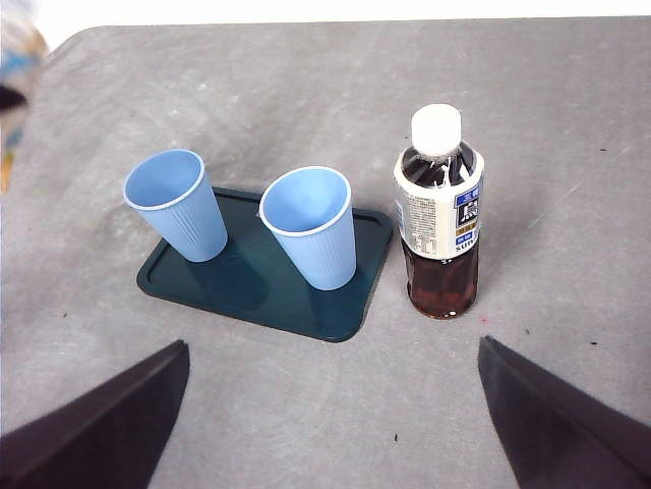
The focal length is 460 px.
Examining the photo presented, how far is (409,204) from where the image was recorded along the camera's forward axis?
0.321 metres

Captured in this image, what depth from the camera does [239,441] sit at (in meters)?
0.397

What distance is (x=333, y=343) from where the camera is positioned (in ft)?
1.429

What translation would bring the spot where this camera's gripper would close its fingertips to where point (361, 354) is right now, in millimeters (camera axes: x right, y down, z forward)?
(25, 73, 300)

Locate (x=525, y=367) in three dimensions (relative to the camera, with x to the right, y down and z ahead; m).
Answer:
(0.042, 0.027, 0.102)

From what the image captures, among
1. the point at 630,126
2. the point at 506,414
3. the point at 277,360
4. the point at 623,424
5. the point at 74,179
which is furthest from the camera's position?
the point at 74,179

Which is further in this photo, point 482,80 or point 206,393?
point 482,80

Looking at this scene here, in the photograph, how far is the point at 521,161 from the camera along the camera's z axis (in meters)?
0.527

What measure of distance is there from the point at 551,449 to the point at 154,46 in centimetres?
95.9

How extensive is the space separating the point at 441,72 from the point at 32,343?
2.024 ft

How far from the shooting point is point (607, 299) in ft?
1.350

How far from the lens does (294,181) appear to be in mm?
438

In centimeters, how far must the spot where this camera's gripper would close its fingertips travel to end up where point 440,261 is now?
24.8

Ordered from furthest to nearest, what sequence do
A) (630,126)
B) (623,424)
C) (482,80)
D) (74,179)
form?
(74,179), (482,80), (630,126), (623,424)

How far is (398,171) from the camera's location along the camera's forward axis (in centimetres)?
32.0

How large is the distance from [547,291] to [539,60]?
1.196ft

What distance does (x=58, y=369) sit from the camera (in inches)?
18.78

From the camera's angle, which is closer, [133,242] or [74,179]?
[133,242]

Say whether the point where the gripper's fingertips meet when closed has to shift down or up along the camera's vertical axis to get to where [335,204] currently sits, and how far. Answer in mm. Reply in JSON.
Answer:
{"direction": "up", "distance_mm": 67}

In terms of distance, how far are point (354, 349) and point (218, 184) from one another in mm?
303

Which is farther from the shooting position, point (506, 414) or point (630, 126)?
point (630, 126)

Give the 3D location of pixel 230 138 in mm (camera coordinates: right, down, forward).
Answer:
(-148, -151, 658)

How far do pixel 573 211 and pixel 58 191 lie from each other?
2.184ft

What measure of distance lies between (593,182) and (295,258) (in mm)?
327

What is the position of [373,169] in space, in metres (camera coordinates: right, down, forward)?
(0.050, -0.091, 0.566)

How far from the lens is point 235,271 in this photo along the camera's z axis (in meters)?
0.506

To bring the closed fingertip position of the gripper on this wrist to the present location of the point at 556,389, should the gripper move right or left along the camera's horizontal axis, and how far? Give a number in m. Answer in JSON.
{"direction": "right", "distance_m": 0.043}
